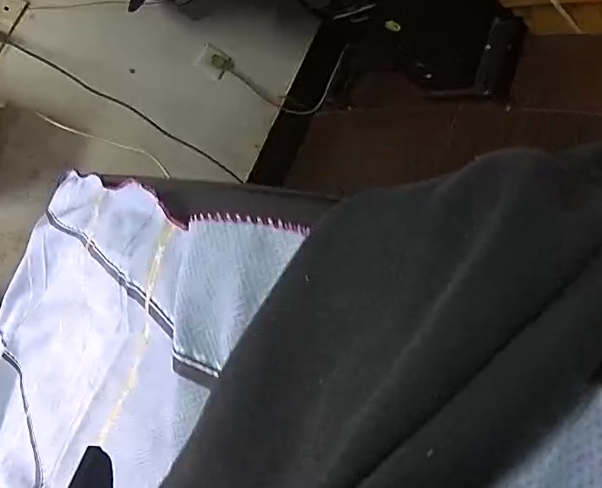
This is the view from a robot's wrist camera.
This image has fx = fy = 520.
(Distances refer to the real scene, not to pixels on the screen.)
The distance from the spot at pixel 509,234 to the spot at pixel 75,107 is 136.0 centimetres.
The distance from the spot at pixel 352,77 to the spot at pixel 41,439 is 136.0 centimetres.
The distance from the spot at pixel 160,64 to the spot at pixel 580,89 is 104.2 centimetres.
